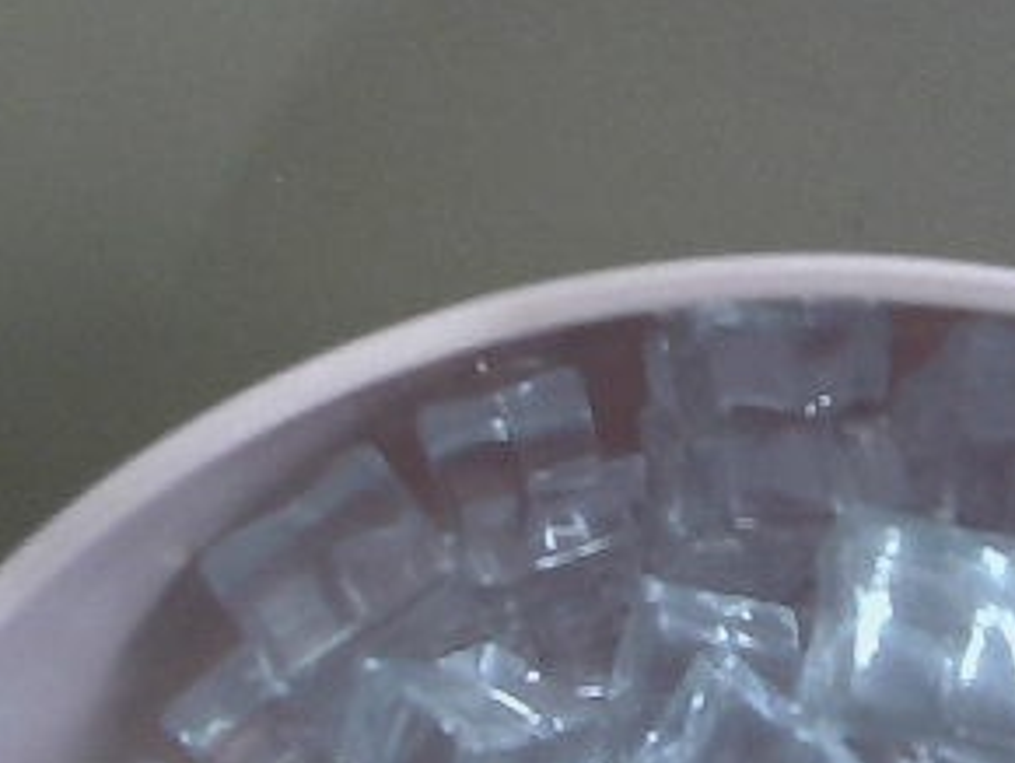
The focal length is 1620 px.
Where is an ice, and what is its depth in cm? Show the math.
Pixel: (334, 558)
Endpoints: (239, 623), (411, 503)
Apparent size = sqrt((411 - 239)^2 + (623 - 503)^2) = 210 px
Physical size: about 2.4 cm
Depth = focal length * physical size / apparent size = 1620 * 2.4 / 210 = 18.5 cm
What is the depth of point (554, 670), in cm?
19.0
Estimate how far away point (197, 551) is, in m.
0.18
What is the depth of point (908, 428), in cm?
17.1
